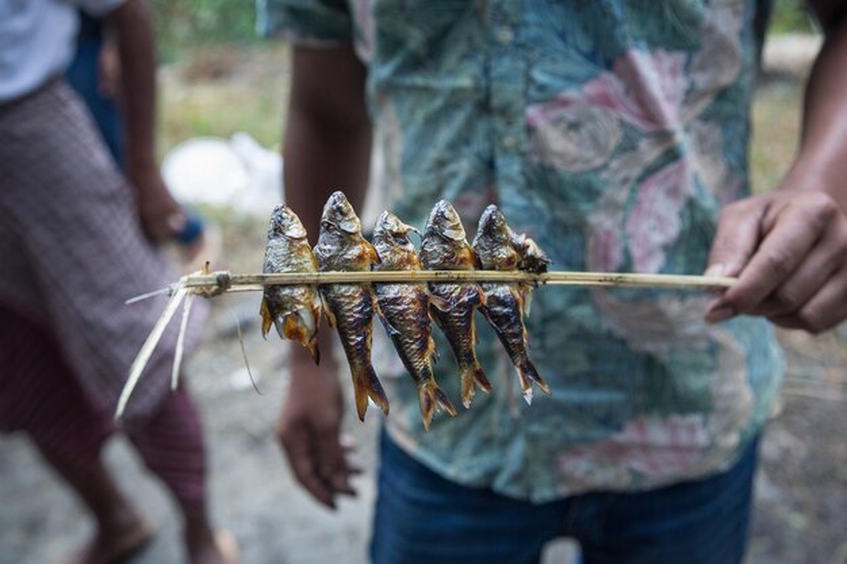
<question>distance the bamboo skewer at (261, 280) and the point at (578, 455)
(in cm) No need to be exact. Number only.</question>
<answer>44</answer>
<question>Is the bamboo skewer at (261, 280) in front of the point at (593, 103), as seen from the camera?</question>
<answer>Yes</answer>
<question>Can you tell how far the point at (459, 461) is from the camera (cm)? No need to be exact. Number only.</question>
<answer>115</answer>
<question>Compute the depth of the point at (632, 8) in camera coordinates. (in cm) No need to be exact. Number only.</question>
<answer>104</answer>
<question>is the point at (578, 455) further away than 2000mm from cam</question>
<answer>No</answer>
